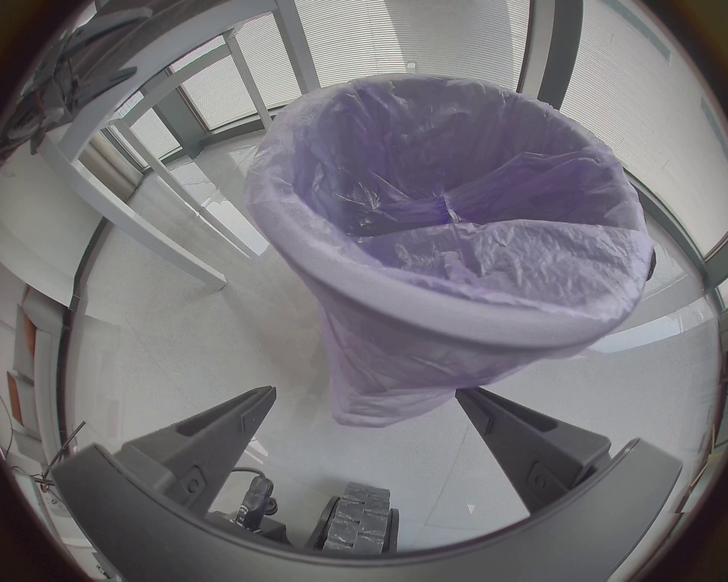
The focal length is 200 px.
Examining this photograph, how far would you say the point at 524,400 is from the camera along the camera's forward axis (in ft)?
0.677

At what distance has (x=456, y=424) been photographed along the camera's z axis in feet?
0.704

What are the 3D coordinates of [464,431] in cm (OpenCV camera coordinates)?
(13.4, 18.5, 20.9)

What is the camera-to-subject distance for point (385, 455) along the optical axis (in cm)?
21.3

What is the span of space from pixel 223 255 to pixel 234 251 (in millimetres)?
34

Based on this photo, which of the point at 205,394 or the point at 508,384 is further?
the point at 205,394

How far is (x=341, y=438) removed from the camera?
0.752ft

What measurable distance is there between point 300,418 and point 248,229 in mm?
400

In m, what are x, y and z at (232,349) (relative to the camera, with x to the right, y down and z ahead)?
(-0.232, 0.102, 0.300)

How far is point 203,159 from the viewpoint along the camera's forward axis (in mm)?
681

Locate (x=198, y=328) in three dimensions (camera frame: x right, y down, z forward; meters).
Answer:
(-0.341, 0.077, 0.328)

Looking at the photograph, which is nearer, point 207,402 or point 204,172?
point 207,402

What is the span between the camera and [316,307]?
30.7cm

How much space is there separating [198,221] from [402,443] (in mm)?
731

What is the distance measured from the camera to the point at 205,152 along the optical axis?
717 millimetres

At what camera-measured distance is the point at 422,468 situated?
0.652 ft

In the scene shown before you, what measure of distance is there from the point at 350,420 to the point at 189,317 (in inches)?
15.66

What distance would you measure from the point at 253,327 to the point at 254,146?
717 millimetres

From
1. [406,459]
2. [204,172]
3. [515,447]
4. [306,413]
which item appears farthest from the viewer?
[204,172]

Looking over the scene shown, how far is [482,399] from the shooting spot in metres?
0.072

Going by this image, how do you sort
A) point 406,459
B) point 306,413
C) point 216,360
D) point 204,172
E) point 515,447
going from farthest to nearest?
1. point 204,172
2. point 216,360
3. point 306,413
4. point 406,459
5. point 515,447

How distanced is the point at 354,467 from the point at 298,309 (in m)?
0.249
